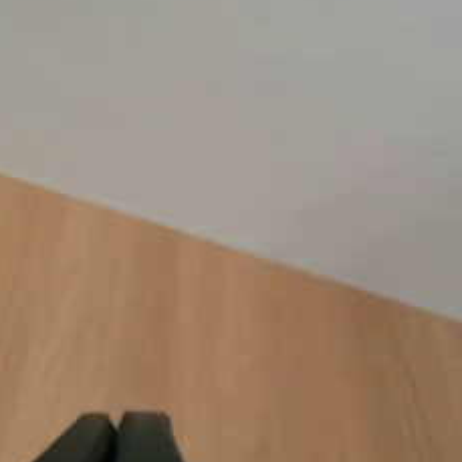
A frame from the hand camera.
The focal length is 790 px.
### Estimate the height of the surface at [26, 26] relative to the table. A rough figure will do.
About 11 cm

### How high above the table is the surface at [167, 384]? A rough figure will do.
About 0 cm

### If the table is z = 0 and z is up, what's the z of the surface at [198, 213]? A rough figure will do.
About 2 cm

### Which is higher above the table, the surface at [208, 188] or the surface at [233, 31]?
The surface at [233, 31]

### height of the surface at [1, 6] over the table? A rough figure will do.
About 12 cm

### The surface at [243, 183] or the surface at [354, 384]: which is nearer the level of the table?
The surface at [354, 384]

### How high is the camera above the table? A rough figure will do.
About 35 cm

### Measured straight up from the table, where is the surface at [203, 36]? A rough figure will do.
About 14 cm

